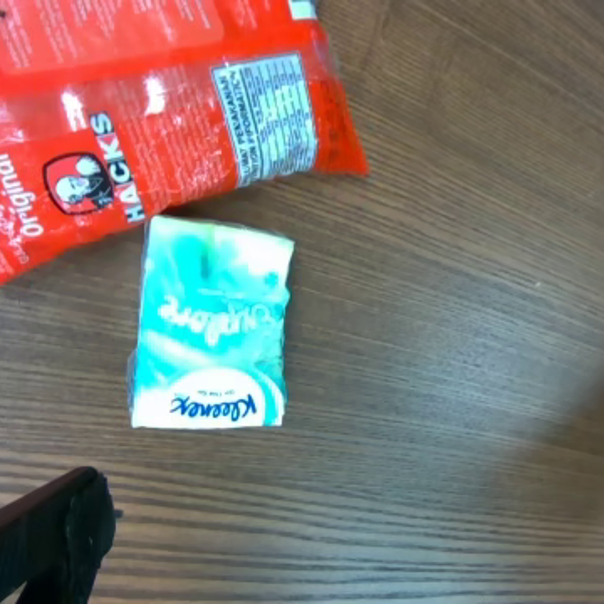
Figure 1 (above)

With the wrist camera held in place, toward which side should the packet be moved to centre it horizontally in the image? right
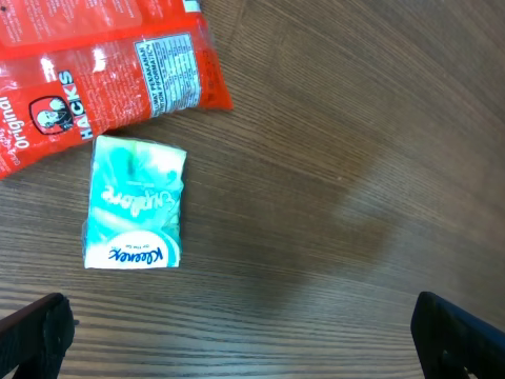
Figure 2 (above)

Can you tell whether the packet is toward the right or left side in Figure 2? left
